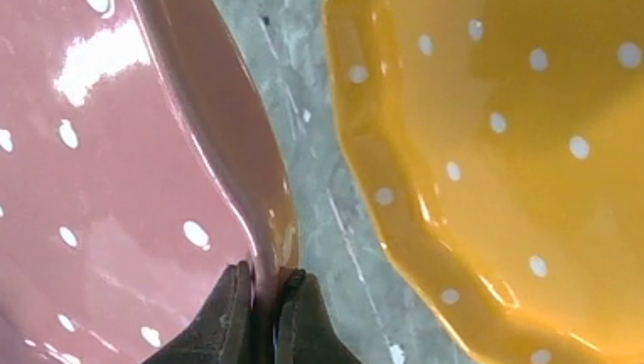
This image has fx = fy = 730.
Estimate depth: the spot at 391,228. 28.8 cm.
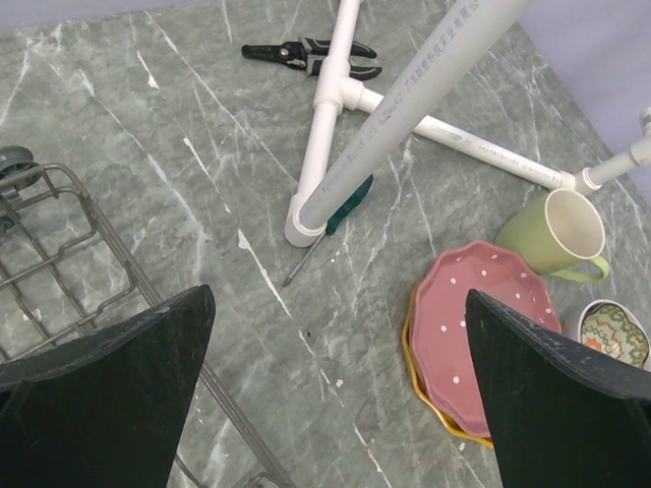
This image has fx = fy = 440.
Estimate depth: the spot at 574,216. 47.4 cm.
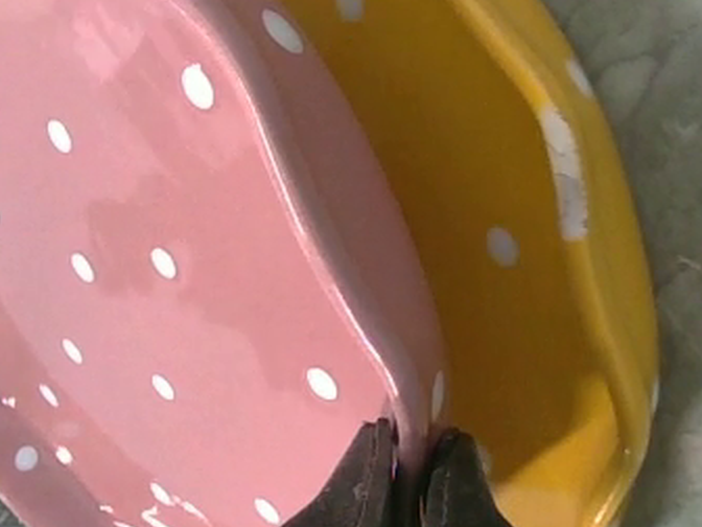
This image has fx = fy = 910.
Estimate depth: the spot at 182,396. 19.3 cm.
